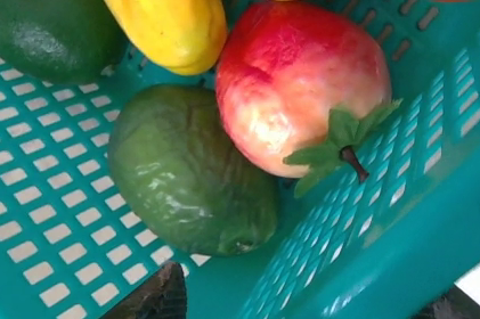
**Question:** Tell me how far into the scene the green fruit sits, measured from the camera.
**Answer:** The depth is 16.0 cm.

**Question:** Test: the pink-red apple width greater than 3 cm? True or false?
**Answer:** true

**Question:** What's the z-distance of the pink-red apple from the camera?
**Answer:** About 13.6 cm.

